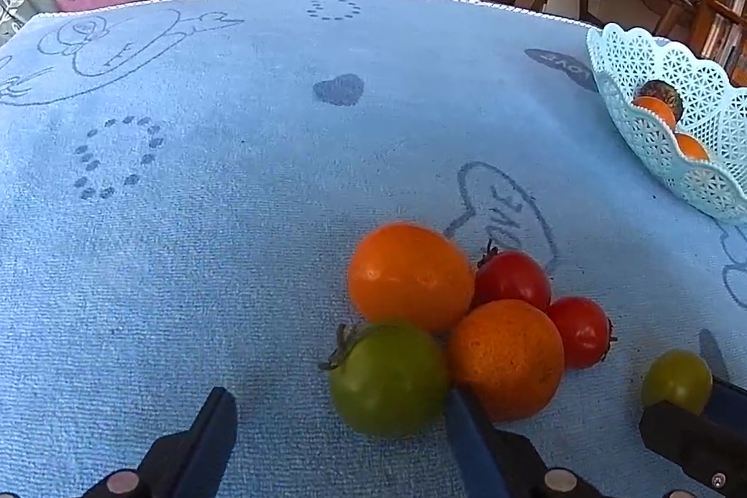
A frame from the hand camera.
The camera is separated from the red fruit seen at column 583, row 326 by 0.139 meters.
The estimated width of the green tomato seen at column 388, row 371 is 0.033 meters.
The camera's distance to the blue towel comes out to 0.174 meters.
